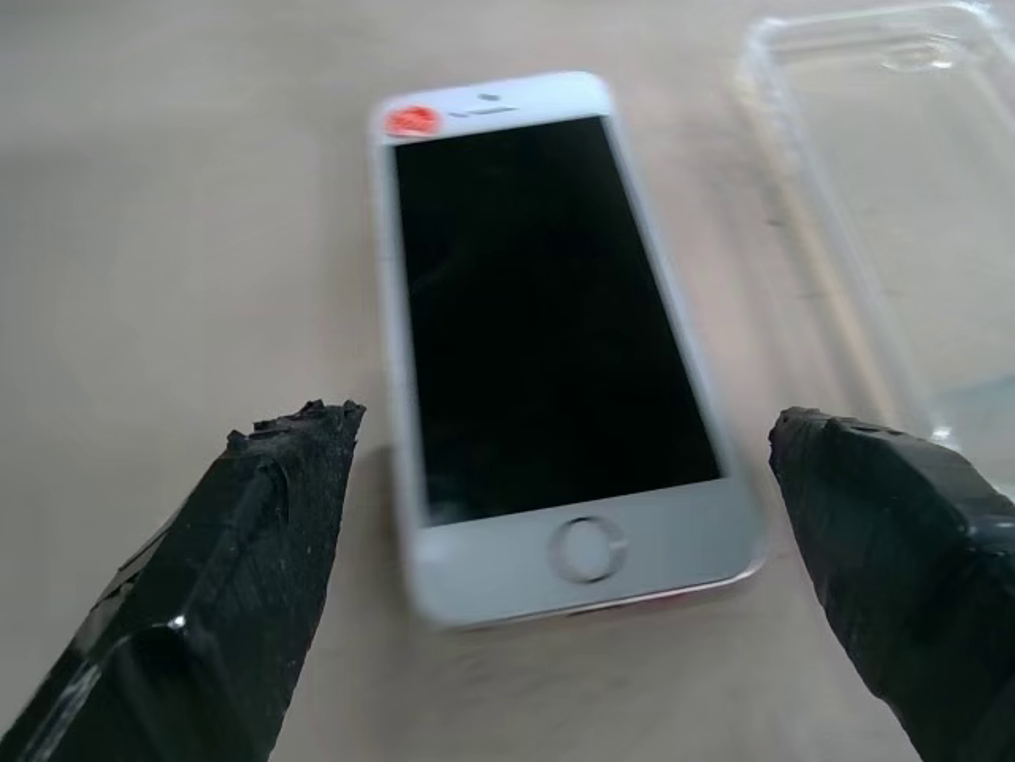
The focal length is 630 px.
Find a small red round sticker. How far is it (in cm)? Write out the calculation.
Position in the image: (414, 119)
Edge pixels: (386, 121), (438, 121)
Apparent span = 438 − 386 = 52 px
Actual span ≈ 1.2 cm
Depth = focal length × actual span / apparent span = 630 × 1.2 / 52 = 14.5 cm
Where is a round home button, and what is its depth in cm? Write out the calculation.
Position in the image: (587, 546)
Edge pixels: (549, 550), (625, 550)
Apparent span = 625 − 549 = 76 px
Actual span ≈ 1.2 cm
Depth = focal length × actual span / apparent span = 630 × 1.2 / 76 = 9.9 cm
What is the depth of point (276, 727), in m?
0.070
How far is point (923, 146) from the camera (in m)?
0.134
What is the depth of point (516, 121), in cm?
13.9
